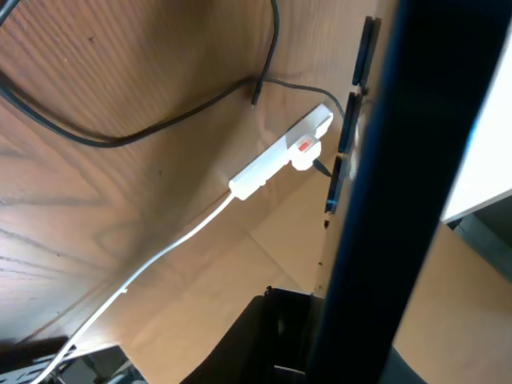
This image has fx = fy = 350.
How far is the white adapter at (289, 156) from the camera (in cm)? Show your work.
Physical size ≈ 20.5 cm
Edge pixels: (240, 199), (332, 119)
Size in pixels = √((332 − 240)² + (199 − 119)²) = 122 px
Distance from the camera = focal length × physical size ÷ size in pixels = 350 × 20.5 ÷ 122 = 58.8 cm
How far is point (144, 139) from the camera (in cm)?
29.2
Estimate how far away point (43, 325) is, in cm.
42.1
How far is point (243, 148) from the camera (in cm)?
47.4
